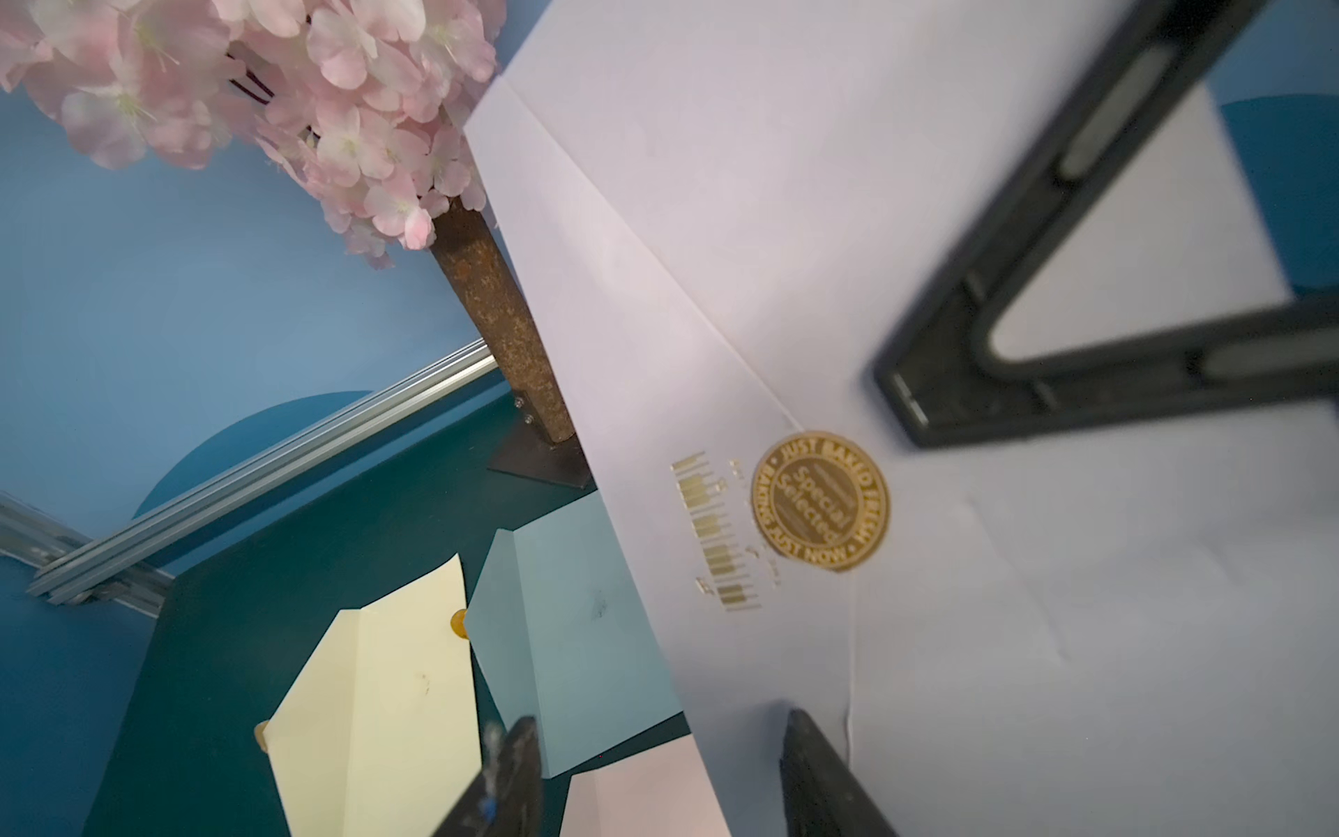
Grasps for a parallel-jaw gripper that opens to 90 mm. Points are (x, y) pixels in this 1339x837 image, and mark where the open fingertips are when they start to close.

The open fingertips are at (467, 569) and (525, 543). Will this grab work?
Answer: No

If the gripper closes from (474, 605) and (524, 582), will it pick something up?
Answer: Yes

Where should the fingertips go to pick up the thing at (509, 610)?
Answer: [[462, 635], [527, 603]]

